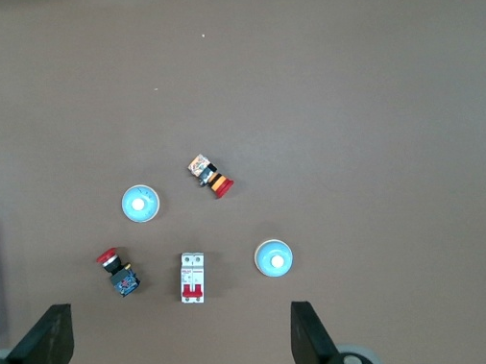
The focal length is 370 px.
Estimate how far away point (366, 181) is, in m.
0.653
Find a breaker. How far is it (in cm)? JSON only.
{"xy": [194, 277], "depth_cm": 58.1}
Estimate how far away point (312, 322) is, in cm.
12.8
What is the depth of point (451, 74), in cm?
66.1
